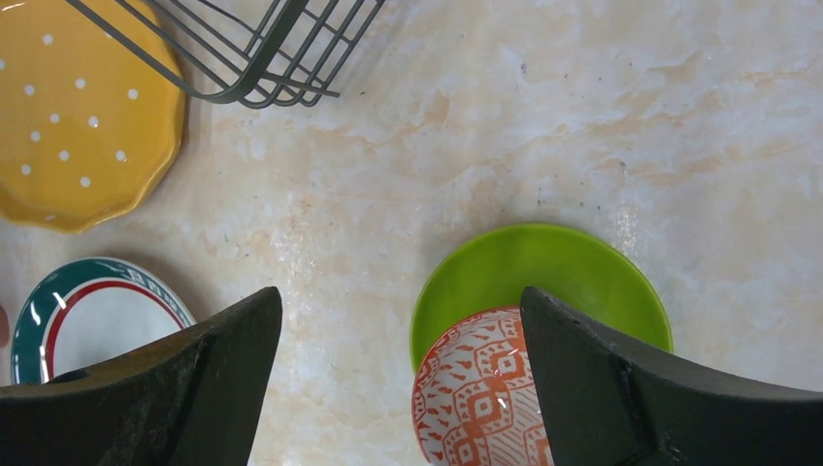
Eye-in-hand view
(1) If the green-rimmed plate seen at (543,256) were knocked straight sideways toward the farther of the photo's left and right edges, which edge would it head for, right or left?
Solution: left
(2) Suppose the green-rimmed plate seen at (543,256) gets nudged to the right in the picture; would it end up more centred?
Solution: no
